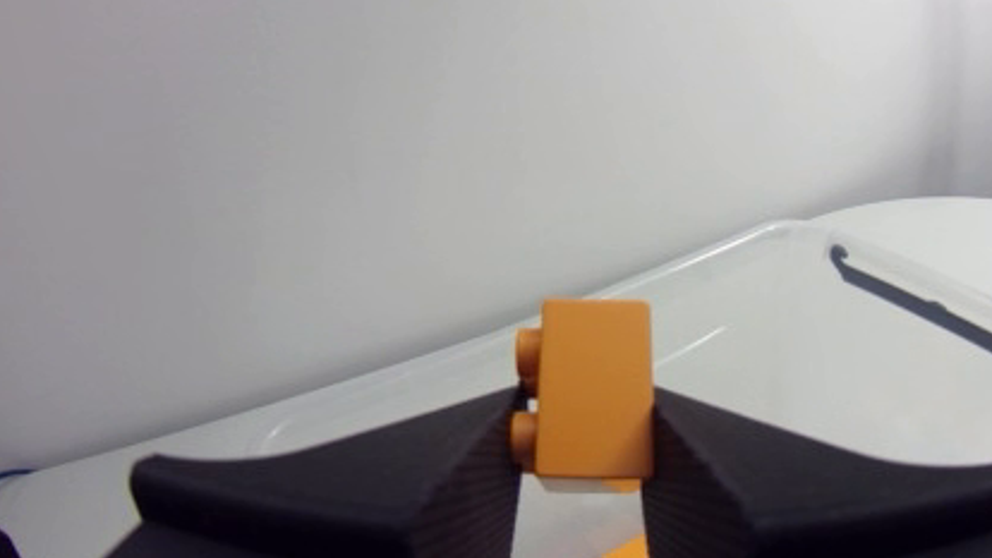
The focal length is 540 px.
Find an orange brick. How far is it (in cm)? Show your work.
Location: (595, 391)
Edge pixels: (582, 300), (582, 475)
Size in the image = 475 - 300 = 175 px
Real size ~ 3.2 cm
Distance = focal length * real size / size in the image = 540 * 3.2 / 175 = 9.9 cm
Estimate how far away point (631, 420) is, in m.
0.092
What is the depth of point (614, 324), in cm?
10.1
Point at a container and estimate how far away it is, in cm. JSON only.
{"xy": [962, 331], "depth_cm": 19.8}
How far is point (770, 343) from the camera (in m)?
0.284
